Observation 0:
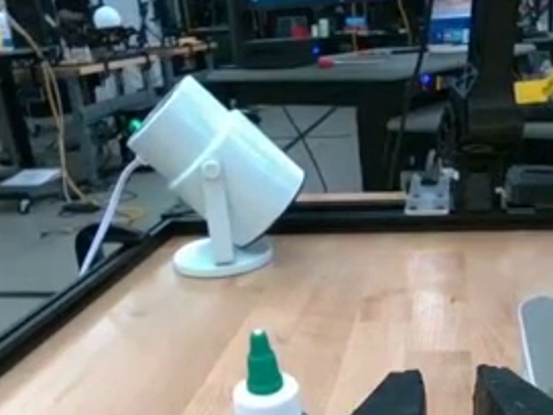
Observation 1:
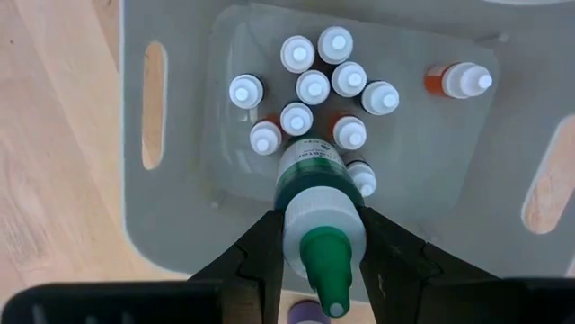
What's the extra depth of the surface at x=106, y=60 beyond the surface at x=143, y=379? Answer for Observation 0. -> 277.6 cm.
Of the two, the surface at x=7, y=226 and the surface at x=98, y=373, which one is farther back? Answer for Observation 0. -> The surface at x=7, y=226.
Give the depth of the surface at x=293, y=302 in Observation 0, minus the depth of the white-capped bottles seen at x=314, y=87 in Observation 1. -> 39.2 cm.
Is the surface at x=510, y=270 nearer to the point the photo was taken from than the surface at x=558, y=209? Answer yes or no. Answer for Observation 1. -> Yes.
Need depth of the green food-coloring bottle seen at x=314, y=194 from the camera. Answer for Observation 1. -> 9.6 cm.
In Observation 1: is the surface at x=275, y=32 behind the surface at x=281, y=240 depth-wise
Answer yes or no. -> Yes.
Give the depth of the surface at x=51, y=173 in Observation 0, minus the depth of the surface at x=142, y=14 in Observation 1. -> 349.6 cm.
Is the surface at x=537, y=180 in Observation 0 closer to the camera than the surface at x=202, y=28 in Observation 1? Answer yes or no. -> No.
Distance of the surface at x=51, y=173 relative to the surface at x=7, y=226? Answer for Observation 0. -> 43.2 cm.
